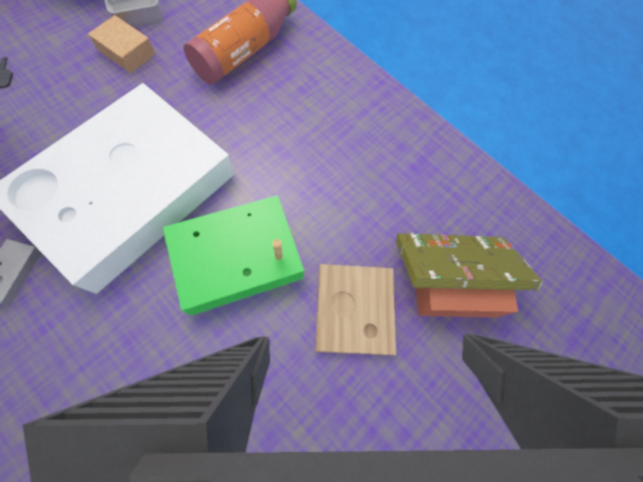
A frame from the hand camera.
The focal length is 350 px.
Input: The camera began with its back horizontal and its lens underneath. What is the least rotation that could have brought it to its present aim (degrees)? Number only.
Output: 21
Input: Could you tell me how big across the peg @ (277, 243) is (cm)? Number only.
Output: 0.8
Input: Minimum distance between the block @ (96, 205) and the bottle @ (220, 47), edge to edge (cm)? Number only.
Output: 7.1
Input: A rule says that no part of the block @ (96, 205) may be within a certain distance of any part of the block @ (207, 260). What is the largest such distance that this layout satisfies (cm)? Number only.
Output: 0.9
